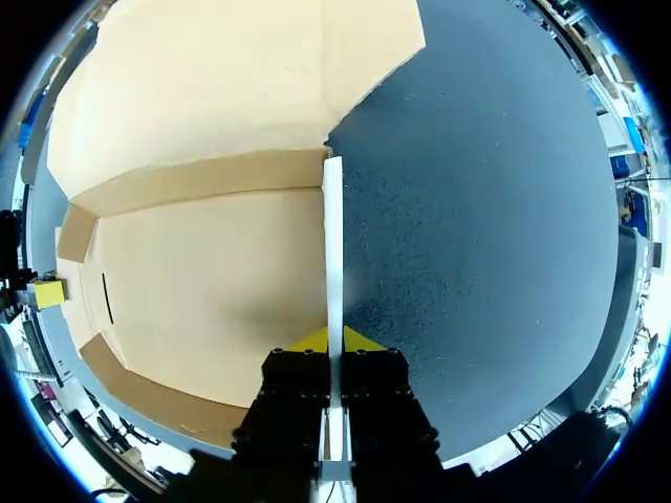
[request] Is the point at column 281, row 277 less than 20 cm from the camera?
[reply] yes
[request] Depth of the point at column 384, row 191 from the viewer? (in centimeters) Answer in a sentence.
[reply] The point at column 384, row 191 lies at roughly 10.8 cm from the camera.
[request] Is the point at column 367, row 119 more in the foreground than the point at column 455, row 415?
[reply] yes
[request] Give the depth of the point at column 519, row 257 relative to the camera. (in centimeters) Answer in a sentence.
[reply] The point at column 519, row 257 sits 11.5 cm from the camera.
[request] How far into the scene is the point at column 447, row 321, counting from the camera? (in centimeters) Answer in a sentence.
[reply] From the lens, the point at column 447, row 321 is about 11.6 cm away.
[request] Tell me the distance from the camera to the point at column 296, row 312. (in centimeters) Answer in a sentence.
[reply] Looking through the camera, the point at column 296, row 312 is about 11.6 cm away.
